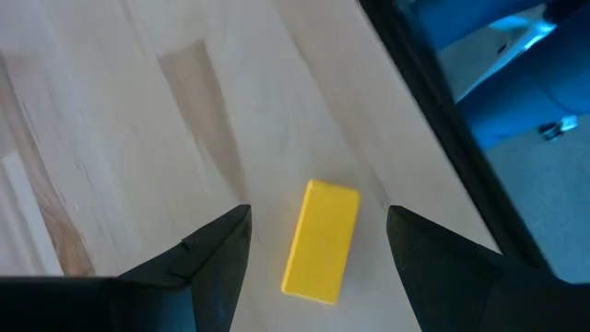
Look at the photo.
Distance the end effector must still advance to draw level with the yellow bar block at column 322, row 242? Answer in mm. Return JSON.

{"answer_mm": 36}

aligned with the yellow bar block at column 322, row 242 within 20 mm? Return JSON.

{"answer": false}

